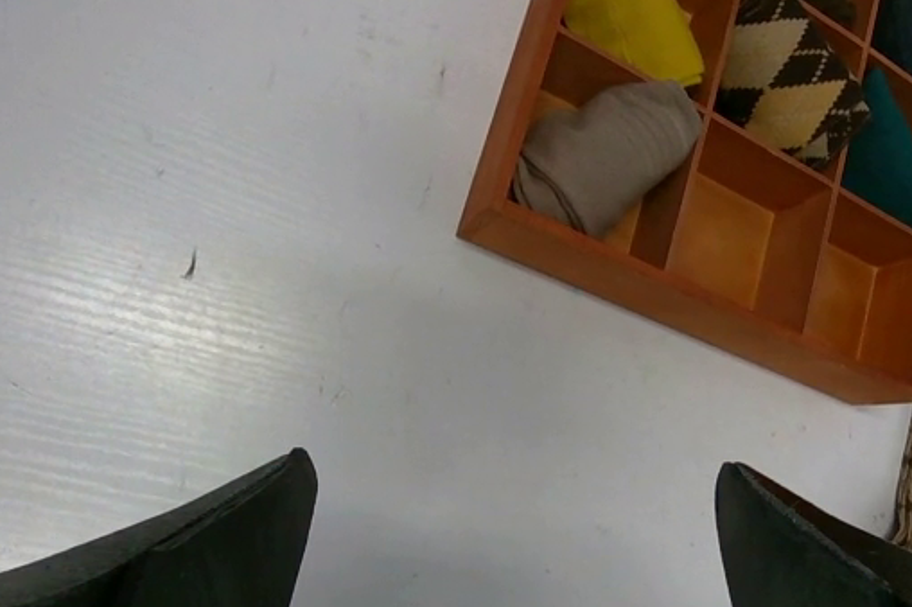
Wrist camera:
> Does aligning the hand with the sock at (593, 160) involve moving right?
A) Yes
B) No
A
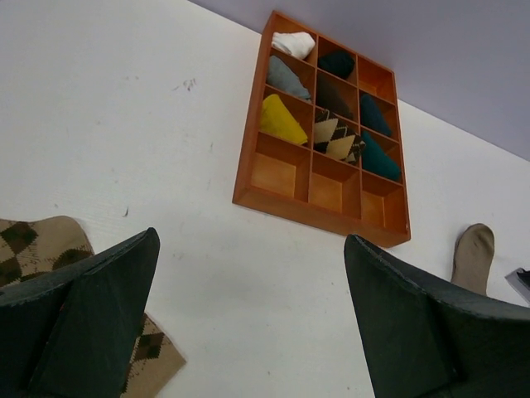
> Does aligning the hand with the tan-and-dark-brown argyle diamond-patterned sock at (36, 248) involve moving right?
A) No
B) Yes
A
